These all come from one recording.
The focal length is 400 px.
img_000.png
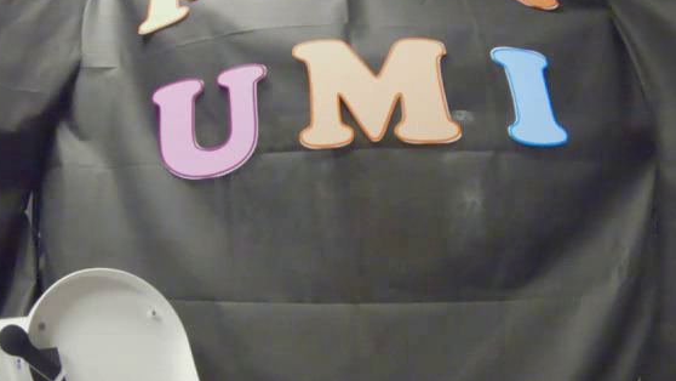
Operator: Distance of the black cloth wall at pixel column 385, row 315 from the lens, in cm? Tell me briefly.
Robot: Approximately 75.8 centimetres.
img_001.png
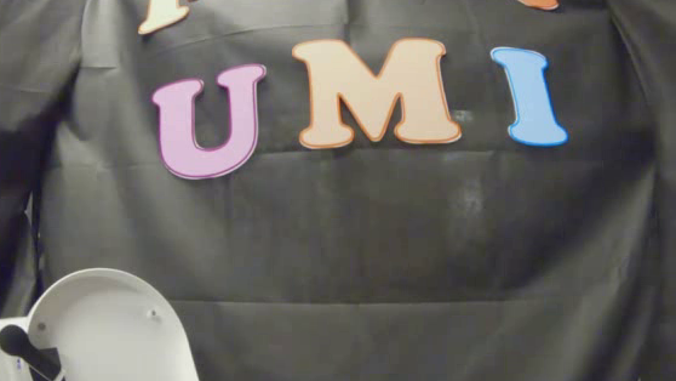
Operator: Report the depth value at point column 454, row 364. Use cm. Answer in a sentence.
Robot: The camera is 71.8 centimetres from point column 454, row 364.
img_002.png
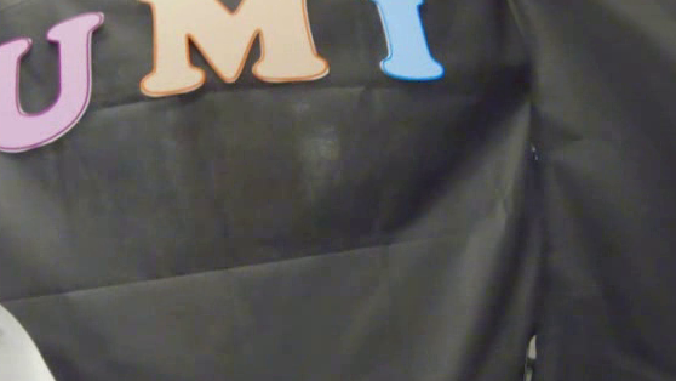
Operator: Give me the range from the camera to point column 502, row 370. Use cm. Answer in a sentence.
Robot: I'd estimate 80.1 centimetres.
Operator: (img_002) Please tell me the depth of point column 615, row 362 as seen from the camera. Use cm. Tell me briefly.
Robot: Roughly 70.9 centimetres from the viewpoint.
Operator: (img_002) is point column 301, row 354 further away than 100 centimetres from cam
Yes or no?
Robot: no
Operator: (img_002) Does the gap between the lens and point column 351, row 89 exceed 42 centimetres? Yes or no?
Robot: yes
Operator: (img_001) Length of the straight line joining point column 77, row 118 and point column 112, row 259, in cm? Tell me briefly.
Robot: approx 47.0 centimetres
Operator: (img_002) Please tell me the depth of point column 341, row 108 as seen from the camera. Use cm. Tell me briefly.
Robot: About 73.9 centimetres.
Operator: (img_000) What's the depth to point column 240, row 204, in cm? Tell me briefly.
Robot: Roughly 83.2 centimetres from the viewpoint.
